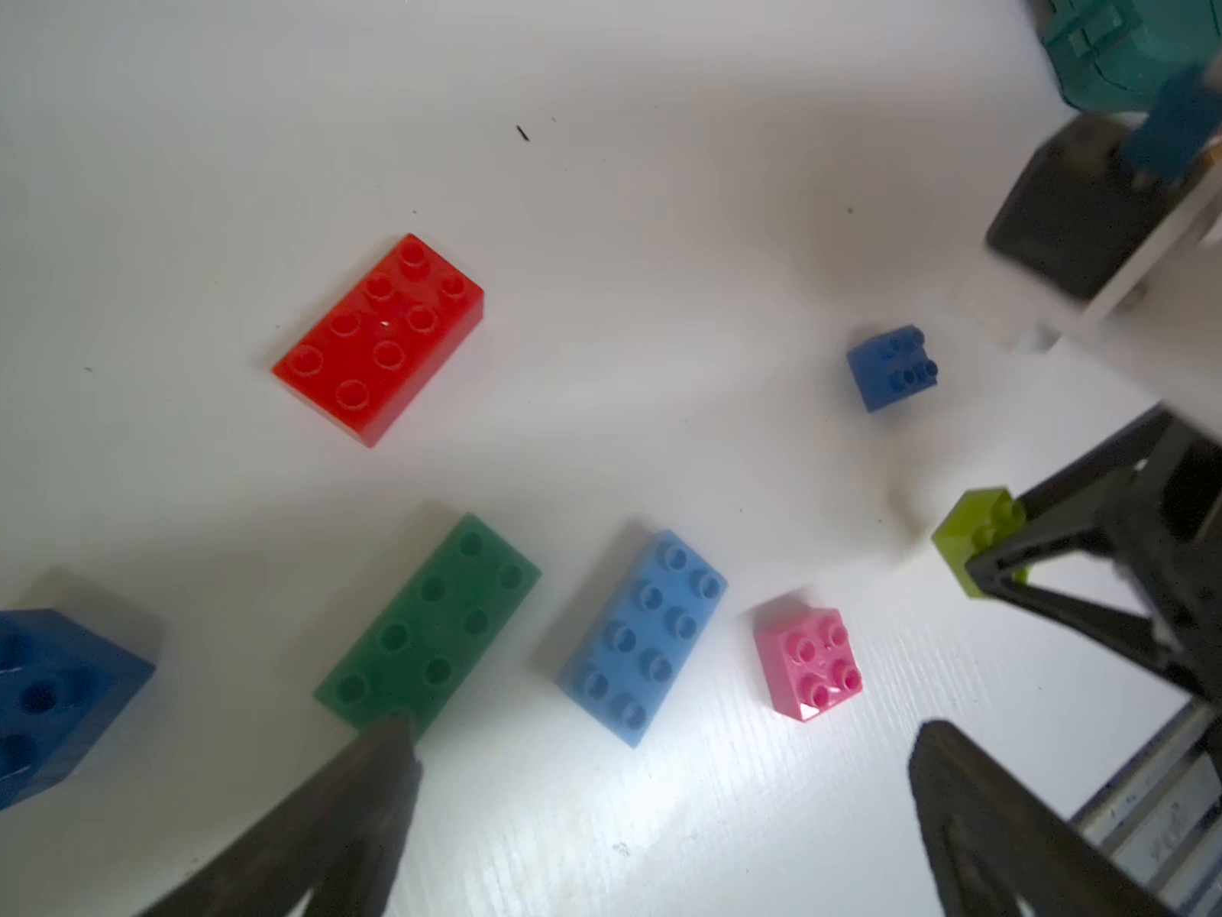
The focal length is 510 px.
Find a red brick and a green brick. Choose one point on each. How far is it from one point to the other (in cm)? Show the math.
Red brick: pixel (379, 338), depth ≈ 16.8 cm
Green brick: pixel (428, 626), depth ≈ 15.5 cm
Gap across the image ≈ 8.7 cm
Depth gap = 16.8 - 15.5 = 1.3 cm
Total distance = √(gap across the image² + depth gap²) = √(8.7² + 1.3²) = 8.8 cm
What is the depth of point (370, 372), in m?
0.165
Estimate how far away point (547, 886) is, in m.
0.171
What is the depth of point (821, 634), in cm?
20.4
